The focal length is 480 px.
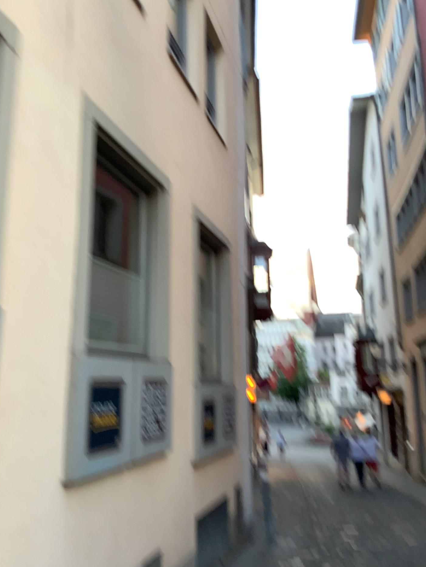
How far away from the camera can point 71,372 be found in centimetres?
277

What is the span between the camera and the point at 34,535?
244cm

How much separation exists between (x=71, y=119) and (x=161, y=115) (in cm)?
160

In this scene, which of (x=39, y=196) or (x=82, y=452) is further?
(x=82, y=452)

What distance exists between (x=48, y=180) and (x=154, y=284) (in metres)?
1.61

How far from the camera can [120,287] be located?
12.9 ft

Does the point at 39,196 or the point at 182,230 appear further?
the point at 182,230

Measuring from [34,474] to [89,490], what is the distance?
0.55m

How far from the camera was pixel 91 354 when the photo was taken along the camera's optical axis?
3.01m

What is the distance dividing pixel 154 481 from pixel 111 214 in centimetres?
216

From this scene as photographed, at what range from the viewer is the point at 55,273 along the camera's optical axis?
8.99 feet

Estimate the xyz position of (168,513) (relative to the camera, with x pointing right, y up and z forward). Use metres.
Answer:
(-0.37, -1.92, 4.03)

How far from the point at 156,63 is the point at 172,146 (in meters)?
0.77

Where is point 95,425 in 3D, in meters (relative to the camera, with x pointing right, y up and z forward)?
(-0.72, -0.87, 2.96)

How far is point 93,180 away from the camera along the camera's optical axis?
373 centimetres

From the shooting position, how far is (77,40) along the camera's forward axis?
10.3 feet

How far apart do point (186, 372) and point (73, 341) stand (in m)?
1.93

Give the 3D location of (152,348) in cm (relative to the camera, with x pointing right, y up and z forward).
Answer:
(-51, -54, 404)

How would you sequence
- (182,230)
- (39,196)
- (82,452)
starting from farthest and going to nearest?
(182,230) > (82,452) > (39,196)

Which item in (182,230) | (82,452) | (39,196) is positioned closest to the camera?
(39,196)

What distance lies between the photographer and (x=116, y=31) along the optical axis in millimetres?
3695

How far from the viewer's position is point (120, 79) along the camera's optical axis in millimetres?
3699
